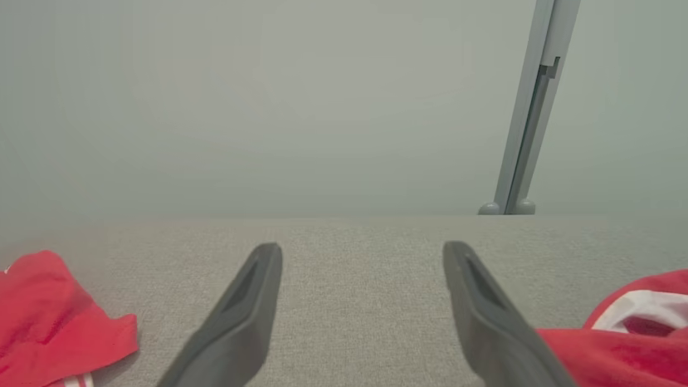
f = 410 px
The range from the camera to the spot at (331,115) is 26.8 inches.
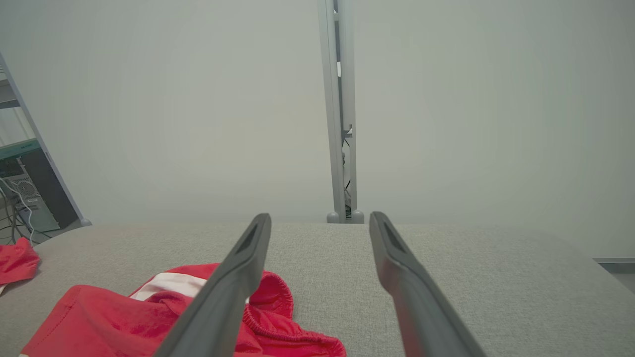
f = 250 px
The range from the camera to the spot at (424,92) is 24.4 inches.
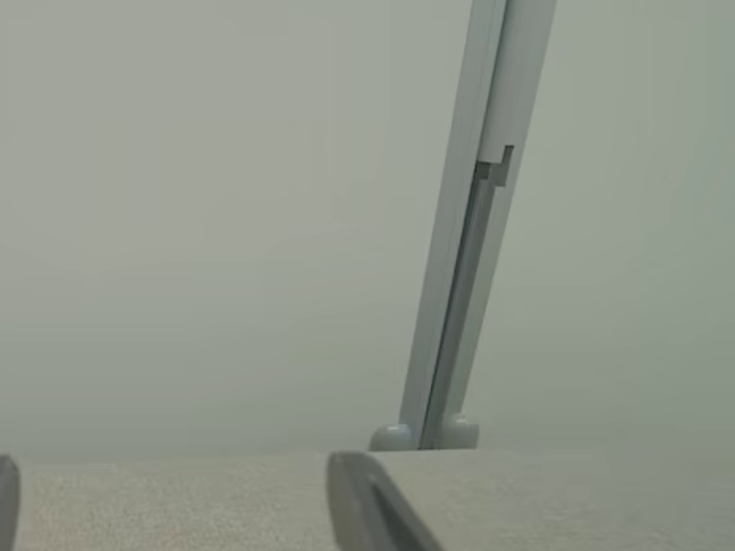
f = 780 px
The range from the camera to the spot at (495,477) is 17.9 inches.
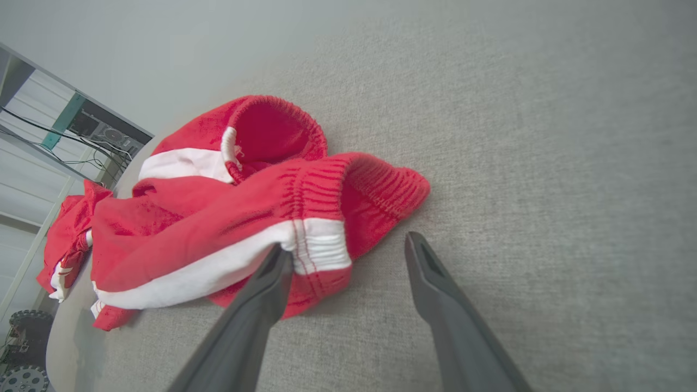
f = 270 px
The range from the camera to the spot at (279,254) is 3.7 inches.
